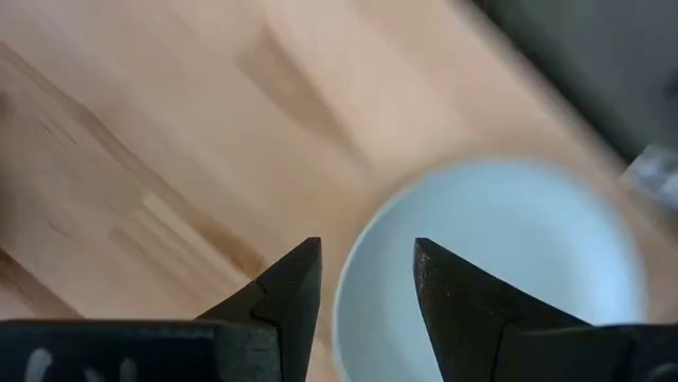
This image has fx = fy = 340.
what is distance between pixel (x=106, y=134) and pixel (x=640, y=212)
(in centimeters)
37.5 cm.
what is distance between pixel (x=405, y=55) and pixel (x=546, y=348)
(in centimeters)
21.5 cm.
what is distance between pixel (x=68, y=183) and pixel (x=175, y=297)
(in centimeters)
9.9 cm.
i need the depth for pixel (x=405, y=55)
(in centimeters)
23.0 cm.
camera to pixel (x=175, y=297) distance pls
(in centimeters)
22.3 cm.
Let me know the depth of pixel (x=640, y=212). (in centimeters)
25.0 cm.
